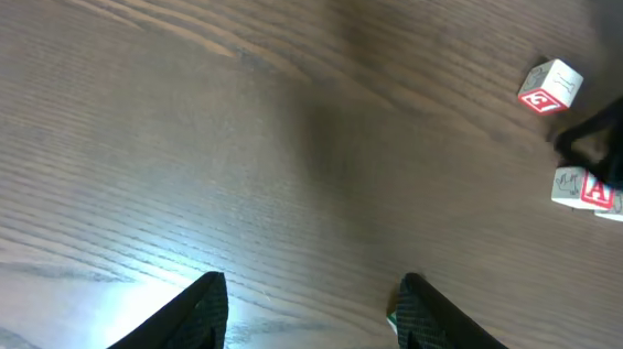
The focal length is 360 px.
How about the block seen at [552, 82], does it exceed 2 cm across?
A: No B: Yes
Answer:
B
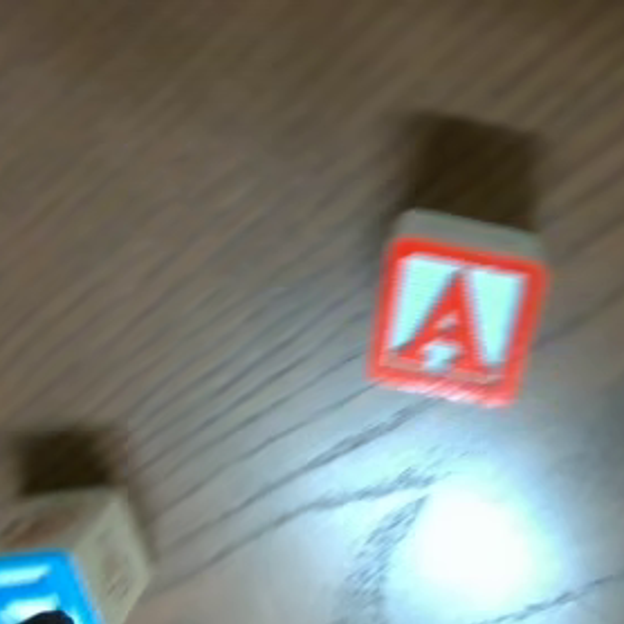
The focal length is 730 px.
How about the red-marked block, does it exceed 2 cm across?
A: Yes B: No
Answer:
A
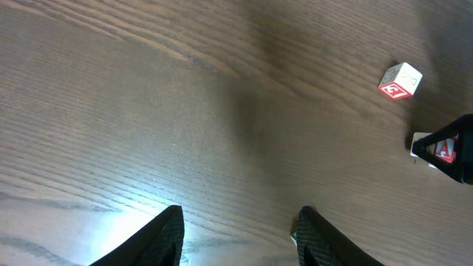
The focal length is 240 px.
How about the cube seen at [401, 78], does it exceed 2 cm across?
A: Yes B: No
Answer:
A
